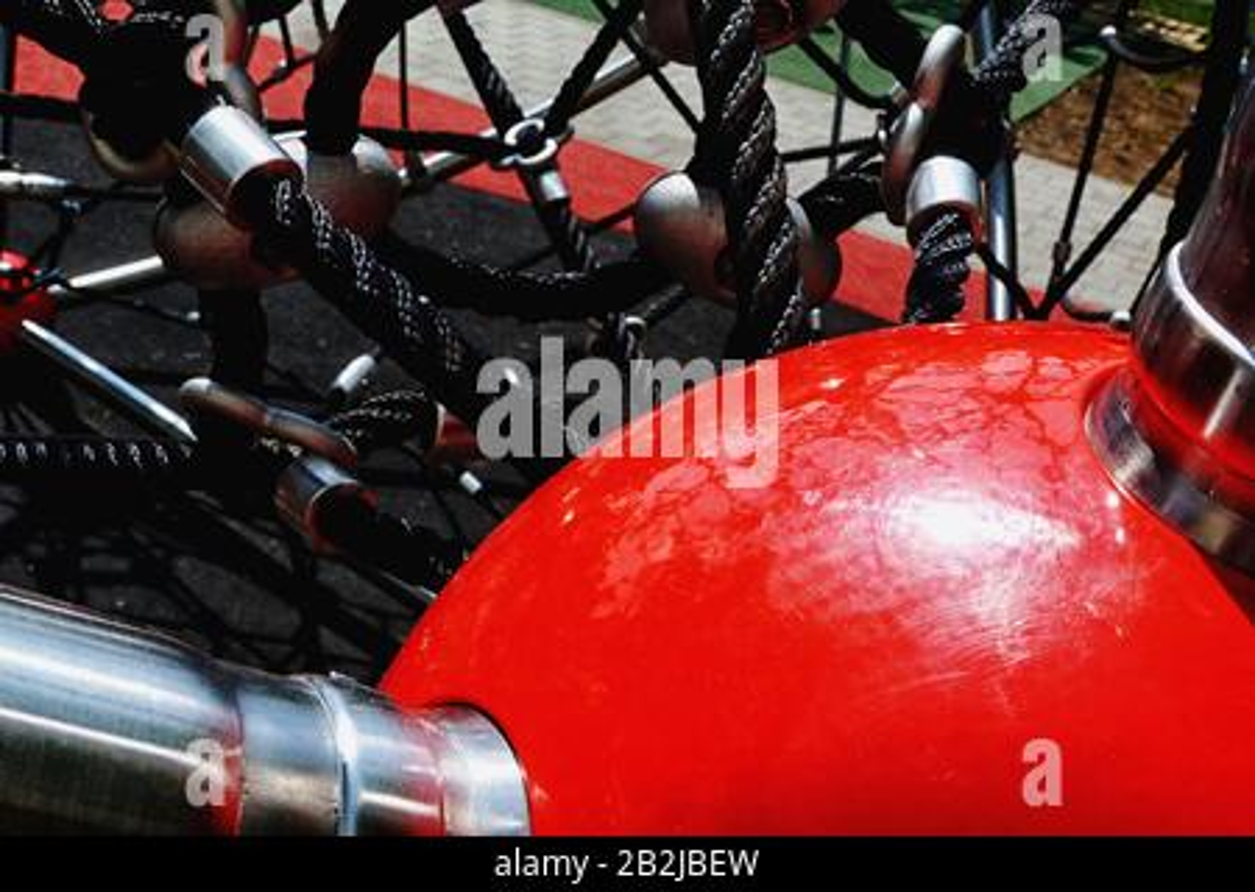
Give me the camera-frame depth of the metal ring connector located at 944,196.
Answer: 106 centimeters
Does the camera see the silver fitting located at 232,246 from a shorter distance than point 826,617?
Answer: no
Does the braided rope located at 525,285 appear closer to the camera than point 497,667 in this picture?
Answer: no
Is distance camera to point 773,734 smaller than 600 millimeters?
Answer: no
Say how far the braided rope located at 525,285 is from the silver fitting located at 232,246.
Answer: 19 centimeters
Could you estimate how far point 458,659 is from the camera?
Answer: 87 centimeters
